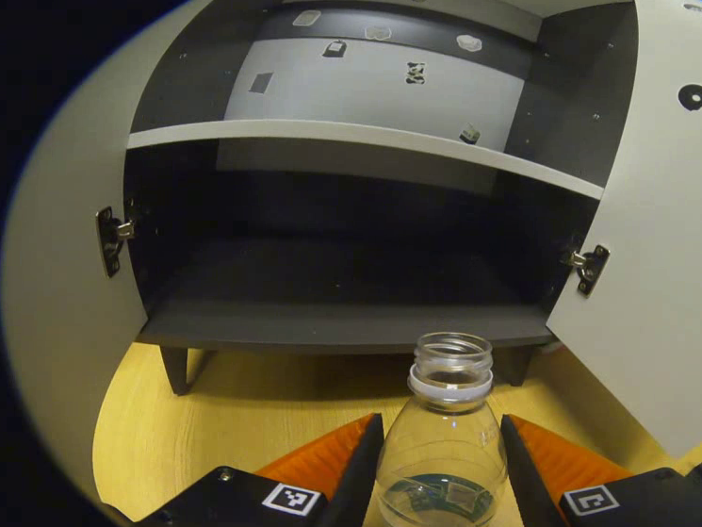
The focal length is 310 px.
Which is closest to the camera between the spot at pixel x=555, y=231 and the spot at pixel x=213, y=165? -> the spot at pixel x=555, y=231
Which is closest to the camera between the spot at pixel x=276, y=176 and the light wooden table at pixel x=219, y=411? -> the light wooden table at pixel x=219, y=411
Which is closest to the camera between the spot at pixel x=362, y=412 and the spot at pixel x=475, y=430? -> the spot at pixel x=475, y=430
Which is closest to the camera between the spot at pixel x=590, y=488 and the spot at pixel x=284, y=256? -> the spot at pixel x=590, y=488
